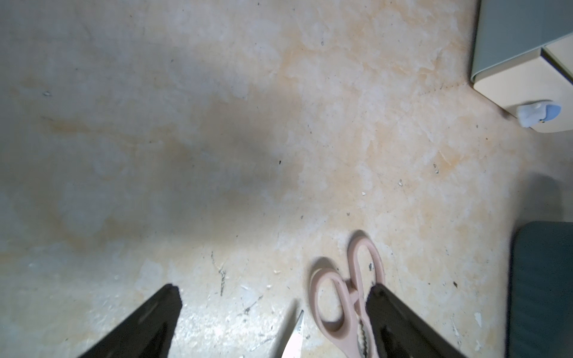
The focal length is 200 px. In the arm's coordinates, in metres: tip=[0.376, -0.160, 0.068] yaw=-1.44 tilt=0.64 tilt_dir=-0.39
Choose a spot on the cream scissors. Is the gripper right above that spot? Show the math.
Cream scissors: pixel (343, 337)
Going straight down, the gripper lands at: (254, 259)
Offset right in the picture ≈ 0.074 m
Offset up in the picture ≈ -0.066 m
Picture right, in the arm's axes = (cos(yaw), sin(yaw)) = (cos(-1.44), sin(-1.44)) = (0.130, -0.991)
Picture up, in the arm's axes = (-sin(yaw), cos(yaw)) = (0.991, 0.130)
Move = offset right · picture right + offset up · picture up = 0.074 · (0.130, -0.991) + (-0.066) · (0.991, 0.130) = (-0.056, -0.082) m
Goal = tip + move = (0.376, -0.160) + (-0.056, -0.082) = (0.320, -0.242) m
Length of the move = √((-0.056)² + (-0.082)²) = 0.099 m
Lined up (within 0.02 m)? 0.099 ≥ 0.02, so no
